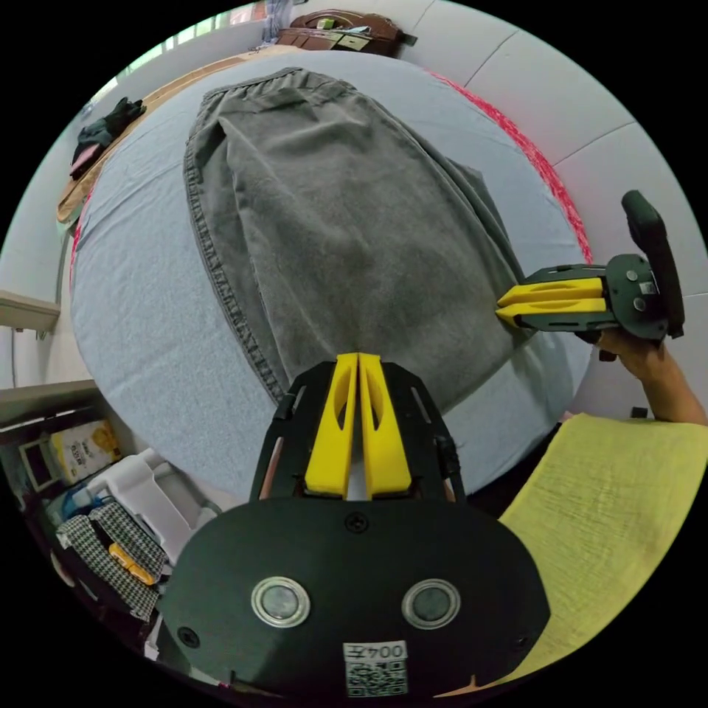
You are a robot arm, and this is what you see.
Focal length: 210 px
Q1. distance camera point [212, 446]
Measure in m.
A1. Around 0.165 m.

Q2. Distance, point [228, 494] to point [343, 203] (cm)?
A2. Around 33.1 cm.

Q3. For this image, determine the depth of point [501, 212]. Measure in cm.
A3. Around 25.5 cm.

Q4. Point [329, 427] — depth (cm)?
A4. Around 7.8 cm.

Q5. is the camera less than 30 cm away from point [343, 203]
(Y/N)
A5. Y.

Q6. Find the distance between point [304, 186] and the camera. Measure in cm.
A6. Around 16.7 cm.

